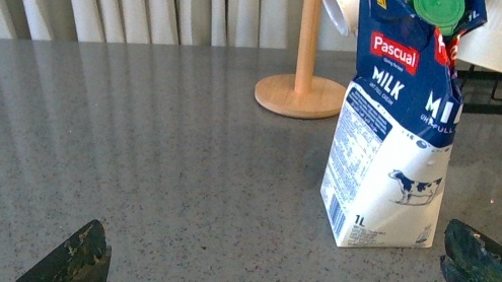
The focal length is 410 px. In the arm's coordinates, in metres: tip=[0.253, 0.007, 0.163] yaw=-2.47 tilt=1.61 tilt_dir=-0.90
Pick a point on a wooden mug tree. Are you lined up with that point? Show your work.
Wooden mug tree: pixel (313, 4)
Spot straight below the gripper: below the image
Gap right in the image ≈ 0.086 m
Gap up in the image ≈ 0.401 m
Image right, in the arm's axes = (cos(yaw), sin(yaw)) = (cos(-2.47), sin(-2.47)) = (-0.783, -0.622)
Image up, in the arm's axes = (-sin(yaw), cos(yaw)) = (0.622, -0.783)
Move = gap right × image right + gap up × image up = 0.086 × (-0.783, -0.622) + 0.401 × (0.622, -0.783) = (0.182, -0.367) m
Target = tip + move = (0.253, 0.007) + (0.182, -0.367) = (0.435, -0.360) m
Length of the move = √(0.182² + (-0.367)²) = 0.410 m
Lined up (within 0.02 m)? 0.410 ≥ 0.02, so no
